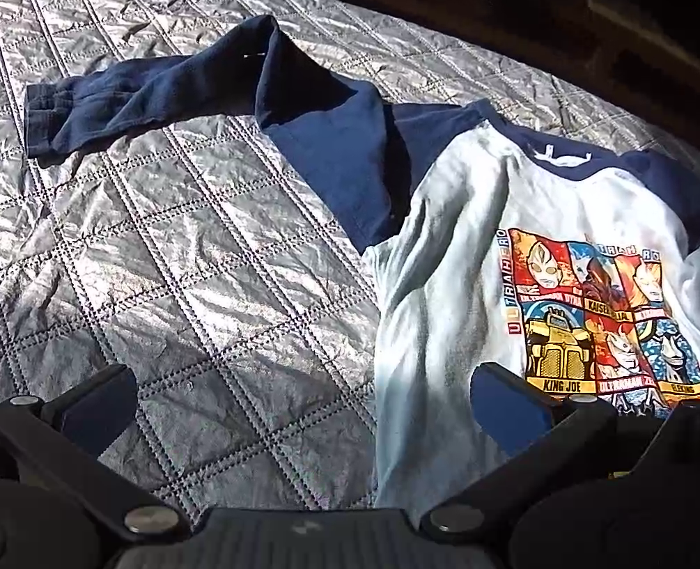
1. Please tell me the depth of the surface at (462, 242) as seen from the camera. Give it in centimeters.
approximately 34.6 cm
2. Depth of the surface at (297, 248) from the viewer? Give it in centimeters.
approximately 31.7 cm
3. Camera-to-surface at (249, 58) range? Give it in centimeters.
approximately 36.3 cm
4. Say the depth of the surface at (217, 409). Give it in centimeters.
approximately 24.7 cm
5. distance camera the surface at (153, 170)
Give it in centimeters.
approximately 31.8 cm
